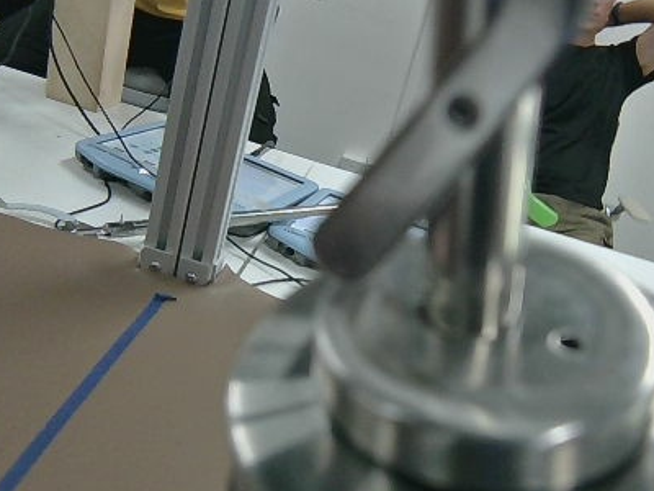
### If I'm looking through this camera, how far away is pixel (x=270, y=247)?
99.7 centimeters

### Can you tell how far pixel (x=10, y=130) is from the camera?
115.2 centimeters

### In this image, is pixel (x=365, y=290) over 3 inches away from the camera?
yes

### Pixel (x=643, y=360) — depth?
11.8 centimeters

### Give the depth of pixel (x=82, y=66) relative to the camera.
129.1 centimeters

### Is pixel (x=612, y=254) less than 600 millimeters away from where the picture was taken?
no

